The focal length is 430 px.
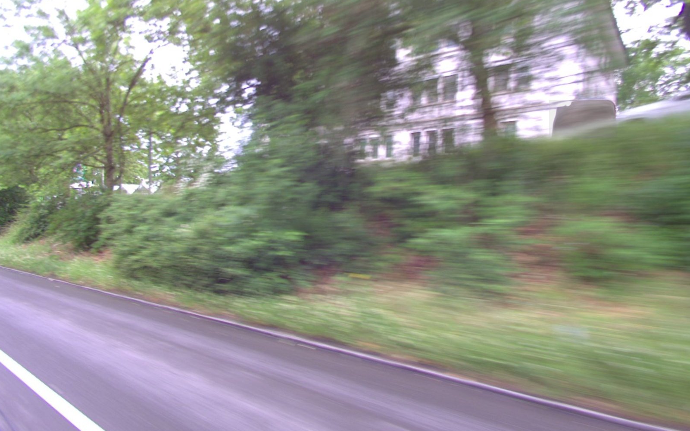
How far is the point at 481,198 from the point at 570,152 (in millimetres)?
4168

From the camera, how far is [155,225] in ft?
36.1

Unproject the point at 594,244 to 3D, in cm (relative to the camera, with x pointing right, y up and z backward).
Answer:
(364, -42, -645)

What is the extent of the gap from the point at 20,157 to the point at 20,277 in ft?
14.7

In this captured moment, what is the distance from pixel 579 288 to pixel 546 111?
3719 millimetres

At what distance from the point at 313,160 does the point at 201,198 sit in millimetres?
4015

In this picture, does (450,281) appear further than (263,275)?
No

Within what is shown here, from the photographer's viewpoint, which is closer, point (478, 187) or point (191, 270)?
point (478, 187)

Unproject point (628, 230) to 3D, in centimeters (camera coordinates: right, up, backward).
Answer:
(383, -20, -598)

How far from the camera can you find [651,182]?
7.21 metres

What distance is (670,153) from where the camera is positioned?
8.47 m

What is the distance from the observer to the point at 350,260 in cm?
833

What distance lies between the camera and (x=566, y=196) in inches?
326

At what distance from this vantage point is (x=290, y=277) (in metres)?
8.20

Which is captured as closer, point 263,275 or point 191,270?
point 263,275

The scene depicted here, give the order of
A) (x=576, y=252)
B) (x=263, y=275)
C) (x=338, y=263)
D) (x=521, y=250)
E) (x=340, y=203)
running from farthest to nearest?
(x=340, y=203) > (x=338, y=263) > (x=263, y=275) > (x=521, y=250) > (x=576, y=252)

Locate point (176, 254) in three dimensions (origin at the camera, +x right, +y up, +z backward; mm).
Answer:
(-3762, -859, -9475)

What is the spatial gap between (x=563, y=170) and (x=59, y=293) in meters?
12.3

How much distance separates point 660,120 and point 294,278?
826cm

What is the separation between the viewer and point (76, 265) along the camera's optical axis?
13659mm

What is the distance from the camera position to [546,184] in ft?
30.2

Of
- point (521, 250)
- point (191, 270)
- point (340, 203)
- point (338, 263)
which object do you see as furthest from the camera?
point (340, 203)

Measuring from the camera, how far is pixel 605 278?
6.15 meters
